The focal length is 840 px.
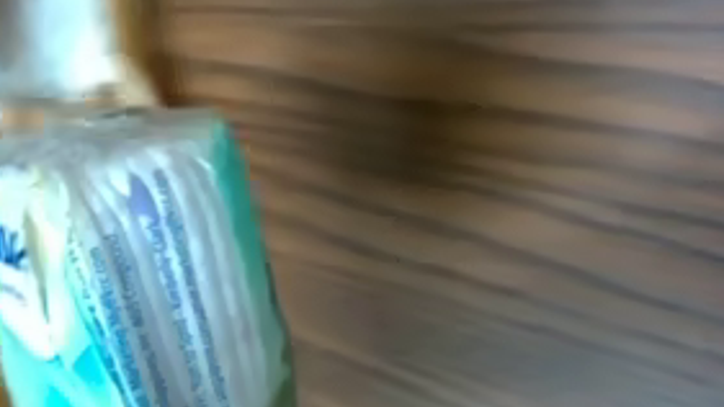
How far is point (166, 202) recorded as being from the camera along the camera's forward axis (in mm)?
86

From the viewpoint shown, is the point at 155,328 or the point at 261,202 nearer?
the point at 155,328

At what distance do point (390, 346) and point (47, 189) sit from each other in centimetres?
11.1

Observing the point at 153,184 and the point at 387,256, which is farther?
the point at 387,256

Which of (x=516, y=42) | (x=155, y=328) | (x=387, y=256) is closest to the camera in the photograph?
(x=155, y=328)

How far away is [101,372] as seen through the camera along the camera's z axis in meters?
0.082

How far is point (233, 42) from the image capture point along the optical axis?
176 mm

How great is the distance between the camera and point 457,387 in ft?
0.574

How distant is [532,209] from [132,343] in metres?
0.091

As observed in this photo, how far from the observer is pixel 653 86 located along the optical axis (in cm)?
14.0

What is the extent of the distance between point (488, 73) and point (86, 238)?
0.090 meters

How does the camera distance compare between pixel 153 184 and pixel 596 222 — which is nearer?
pixel 153 184

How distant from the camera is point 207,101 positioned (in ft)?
0.605

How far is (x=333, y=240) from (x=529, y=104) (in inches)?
2.01

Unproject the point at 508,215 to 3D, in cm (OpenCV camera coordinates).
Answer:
(2.5, 0.2, 15.8)

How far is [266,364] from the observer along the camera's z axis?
9.4cm

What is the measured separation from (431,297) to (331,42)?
2.13 inches

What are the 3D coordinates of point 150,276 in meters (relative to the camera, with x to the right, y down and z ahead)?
(-0.022, 0.008, 0.084)

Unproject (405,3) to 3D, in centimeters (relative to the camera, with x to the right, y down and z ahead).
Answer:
(0.7, -3.6, 15.5)

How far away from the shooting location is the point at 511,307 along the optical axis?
163mm

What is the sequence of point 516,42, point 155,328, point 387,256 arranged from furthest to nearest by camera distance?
point 387,256 → point 516,42 → point 155,328

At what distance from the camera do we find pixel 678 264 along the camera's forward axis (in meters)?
0.146

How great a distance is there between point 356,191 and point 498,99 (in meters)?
0.036
